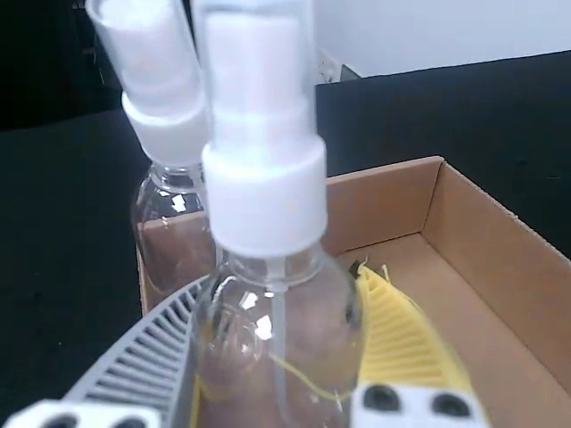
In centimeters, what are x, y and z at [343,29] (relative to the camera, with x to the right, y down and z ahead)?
(20.7, -54.8, 124.6)

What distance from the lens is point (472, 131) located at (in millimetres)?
380

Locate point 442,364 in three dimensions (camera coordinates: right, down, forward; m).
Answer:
(0.036, 0.034, 0.089)

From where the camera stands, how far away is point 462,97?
0.436m

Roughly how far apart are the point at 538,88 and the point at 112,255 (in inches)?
18.62

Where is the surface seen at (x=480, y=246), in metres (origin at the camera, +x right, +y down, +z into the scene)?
(0.107, 0.020, 0.212)

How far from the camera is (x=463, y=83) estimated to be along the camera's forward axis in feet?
1.520

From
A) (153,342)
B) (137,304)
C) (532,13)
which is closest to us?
(153,342)

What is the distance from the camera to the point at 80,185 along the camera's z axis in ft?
1.000

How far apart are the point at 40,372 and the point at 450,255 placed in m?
0.222

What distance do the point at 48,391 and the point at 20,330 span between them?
43 mm

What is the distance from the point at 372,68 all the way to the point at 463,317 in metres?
1.056

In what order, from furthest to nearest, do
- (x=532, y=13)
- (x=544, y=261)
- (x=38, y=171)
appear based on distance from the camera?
(x=532, y=13) > (x=38, y=171) > (x=544, y=261)

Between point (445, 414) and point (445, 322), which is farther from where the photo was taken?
point (445, 322)

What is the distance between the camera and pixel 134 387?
0.083 meters

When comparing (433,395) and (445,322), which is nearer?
(433,395)

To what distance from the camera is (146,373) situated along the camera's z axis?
0.286 ft

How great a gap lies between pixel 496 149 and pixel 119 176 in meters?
0.317

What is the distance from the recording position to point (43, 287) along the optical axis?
230 mm

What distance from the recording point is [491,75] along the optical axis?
48.2 cm

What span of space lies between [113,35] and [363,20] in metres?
1.193

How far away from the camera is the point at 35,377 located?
188 millimetres

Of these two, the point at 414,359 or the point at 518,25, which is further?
the point at 518,25
